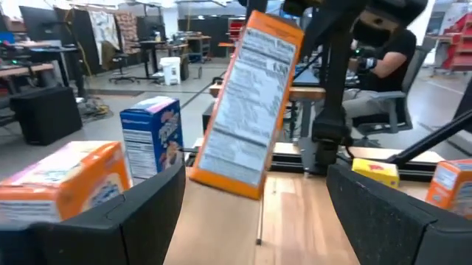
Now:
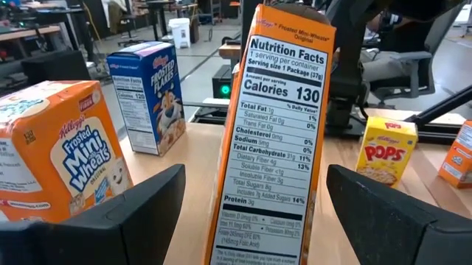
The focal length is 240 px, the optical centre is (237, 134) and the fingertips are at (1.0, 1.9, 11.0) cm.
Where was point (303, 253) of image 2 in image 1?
out of view
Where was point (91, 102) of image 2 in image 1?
[113, 160]
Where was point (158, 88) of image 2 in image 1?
[165, 139]
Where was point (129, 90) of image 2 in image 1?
[138, 142]
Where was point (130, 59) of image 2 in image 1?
[141, 116]
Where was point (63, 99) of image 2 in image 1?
[94, 161]
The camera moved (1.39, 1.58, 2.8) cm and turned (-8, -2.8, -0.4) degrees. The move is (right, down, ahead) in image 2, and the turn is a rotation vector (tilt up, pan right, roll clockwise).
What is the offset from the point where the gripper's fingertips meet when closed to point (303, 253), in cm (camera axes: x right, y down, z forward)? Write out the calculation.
Match in image 1: out of view, so can't triangulate
Depth by eye ≈ 9.6 cm
Right of the camera = (x − centre x) × depth ÷ focal length = (303 − 237) × 9.6 ÷ 240 = 2.6 cm
Down from the camera = (y − centre y) × depth ÷ focal length = (253 − 134) × 9.6 ÷ 240 = 4.8 cm
Offset = (right, down, depth) − fingertips = (2.6, 4.8, 9.6) − (1.0, 1.9, 11.0) = (1.6, 2.9, -1.4) cm
If I closed now, would that point be between the fingertips? no
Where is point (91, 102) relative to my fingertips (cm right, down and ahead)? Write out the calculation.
Match in image 1: (113, 160)
Lens distortion: small
Without the rotation = (113, 160) rotated by (8, 2.8, 0.4) degrees = (128, 125)
Disparity in x = 128 − 91 = 37 px
Pixels from centre = 128 − 237 = -109 px
Depth = (focal length × move right − pixels from centre × move ahead) ÷ disparity = (240 × 1.39 − (-109) × 2.8) ÷ 37 = (333.6 − (-305.2)) ÷ 37 = 638.8 ÷ 37 = 17.3 cm
Right of the camera = (x − centre x) × depth ÷ focal length = (91 − 237) × 17.3 ÷ 240 = -10.5 cm
Down from the camera = (y − centre y) × depth ÷ focal length = (102 − 134) × 17.3 ÷ 240 = -2.3 cm
Offset = (right, down, depth) − fingertips = (-10.5, -2.3, 17.3) − (1.0, 1.9, 11.0) = (-11.5, -4.2, 6.3) cm
If I closed now, would that point be between the fingertips? no
